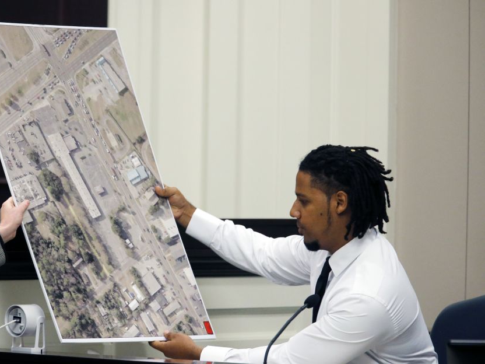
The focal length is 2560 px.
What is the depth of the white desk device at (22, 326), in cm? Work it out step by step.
Opposite edges: (25, 304), (25, 352)
Physical size ≈ 11.0 cm
Apparent size = 352 - 304 = 48 px
Distance from the camera = focal length * physical size / apparent size = 2560 * 11.0 / 48 = 586.7 cm
